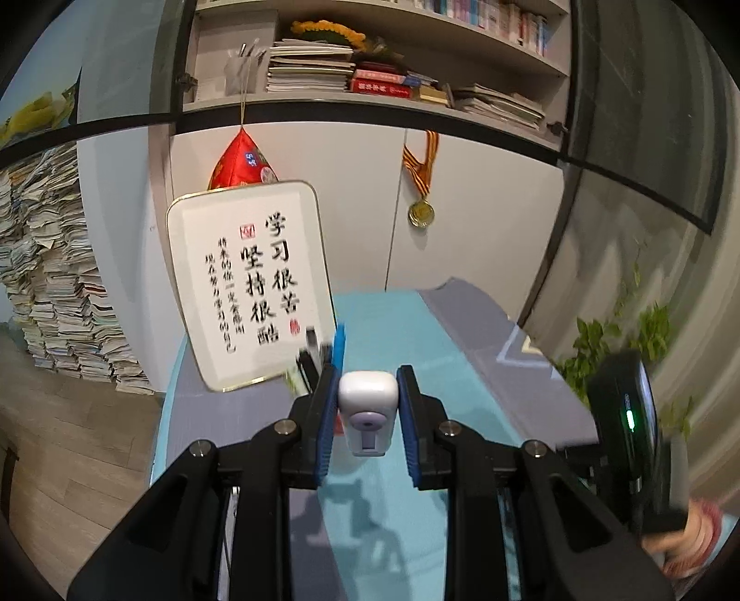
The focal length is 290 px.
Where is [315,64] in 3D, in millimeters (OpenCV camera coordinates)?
(-121, -514, 447)

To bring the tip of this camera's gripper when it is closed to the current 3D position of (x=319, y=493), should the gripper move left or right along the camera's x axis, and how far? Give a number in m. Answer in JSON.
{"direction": "left", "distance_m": 0.050}

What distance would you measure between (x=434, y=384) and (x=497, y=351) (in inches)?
5.47

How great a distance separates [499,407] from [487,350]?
0.371ft

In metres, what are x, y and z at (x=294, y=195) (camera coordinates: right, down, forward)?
(-0.095, -0.131, 0.326)

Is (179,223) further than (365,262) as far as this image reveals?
No

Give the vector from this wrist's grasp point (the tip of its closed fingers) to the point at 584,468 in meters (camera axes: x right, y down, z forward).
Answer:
(0.155, 0.086, 0.004)

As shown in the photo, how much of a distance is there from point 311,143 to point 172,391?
0.506 m

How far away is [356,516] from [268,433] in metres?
0.217

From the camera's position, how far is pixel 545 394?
35.1 centimetres

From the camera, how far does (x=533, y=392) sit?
35.6 cm

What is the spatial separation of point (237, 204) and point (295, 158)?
284mm

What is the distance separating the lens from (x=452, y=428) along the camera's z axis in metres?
0.076

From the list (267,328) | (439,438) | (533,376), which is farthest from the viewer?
(533,376)

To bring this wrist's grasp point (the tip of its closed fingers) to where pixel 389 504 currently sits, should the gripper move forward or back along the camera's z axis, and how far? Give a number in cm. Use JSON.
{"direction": "forward", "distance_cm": 9.4}

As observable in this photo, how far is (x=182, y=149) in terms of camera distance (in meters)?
0.433

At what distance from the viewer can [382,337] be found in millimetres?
433

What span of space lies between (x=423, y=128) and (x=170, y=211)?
1.769 feet

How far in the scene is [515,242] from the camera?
75.5 centimetres

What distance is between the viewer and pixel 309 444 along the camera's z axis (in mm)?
71

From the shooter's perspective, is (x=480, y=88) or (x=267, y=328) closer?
(x=267, y=328)

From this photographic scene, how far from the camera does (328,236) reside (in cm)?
63.3

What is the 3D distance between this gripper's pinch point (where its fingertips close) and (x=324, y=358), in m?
0.119

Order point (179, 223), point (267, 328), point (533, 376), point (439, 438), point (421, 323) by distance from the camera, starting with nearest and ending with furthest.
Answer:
point (439, 438)
point (179, 223)
point (267, 328)
point (533, 376)
point (421, 323)

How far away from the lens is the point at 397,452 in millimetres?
277

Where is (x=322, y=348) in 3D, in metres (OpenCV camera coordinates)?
(-0.043, 0.041, 0.241)

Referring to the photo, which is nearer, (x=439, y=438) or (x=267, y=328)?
(x=439, y=438)
